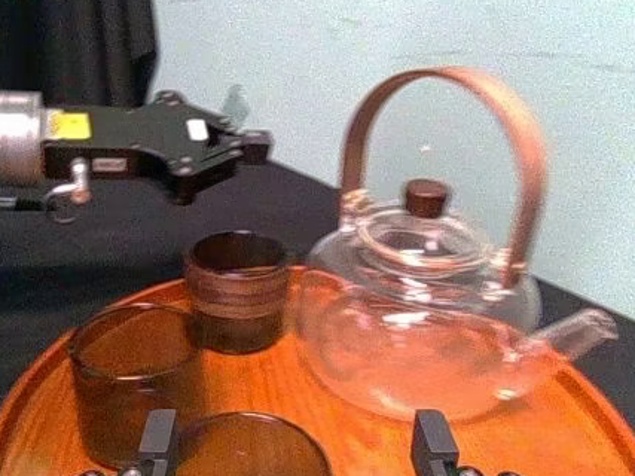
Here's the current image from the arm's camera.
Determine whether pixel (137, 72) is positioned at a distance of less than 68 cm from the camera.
no
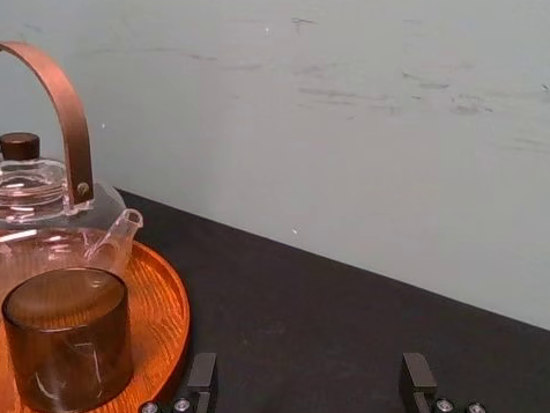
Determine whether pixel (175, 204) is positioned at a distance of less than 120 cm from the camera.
yes
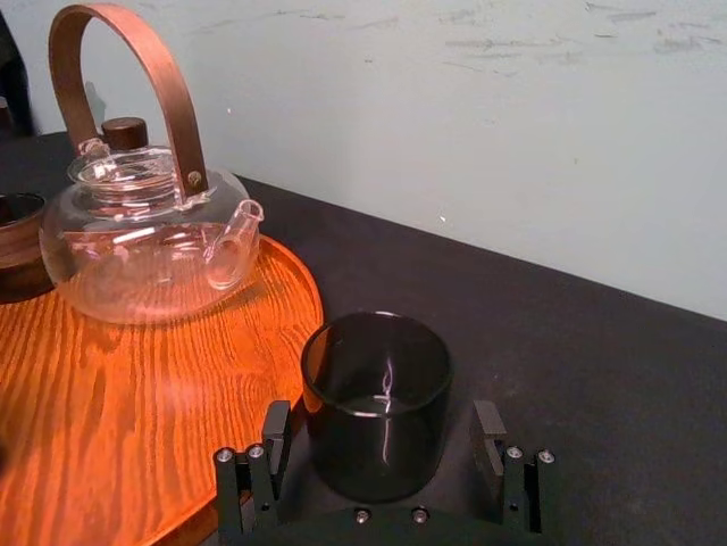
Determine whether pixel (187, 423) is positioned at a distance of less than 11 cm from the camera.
no
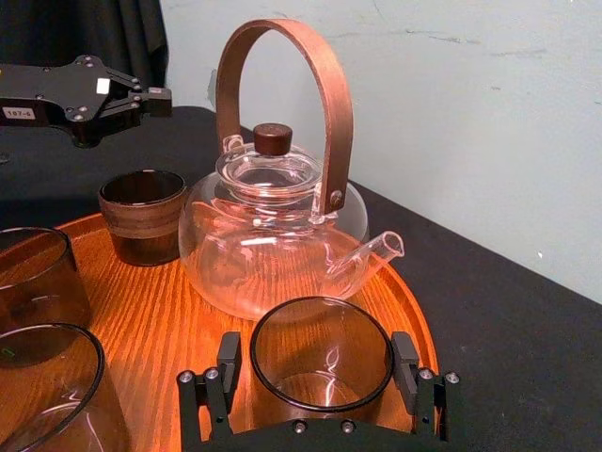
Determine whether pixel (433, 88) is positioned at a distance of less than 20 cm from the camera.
no
